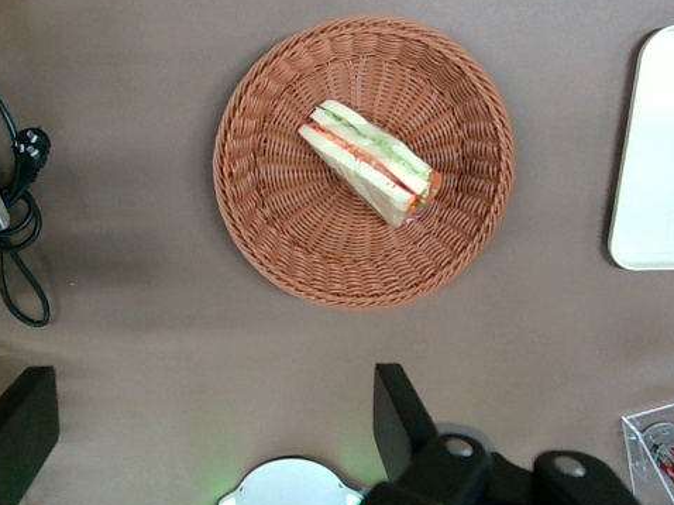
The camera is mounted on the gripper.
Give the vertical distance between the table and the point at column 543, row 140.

0.000 m

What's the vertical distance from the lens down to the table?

0.575 m

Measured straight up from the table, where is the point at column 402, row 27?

0.051 m

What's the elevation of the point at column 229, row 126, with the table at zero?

0.053 m

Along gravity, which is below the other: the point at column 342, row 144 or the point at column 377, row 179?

the point at column 342, row 144

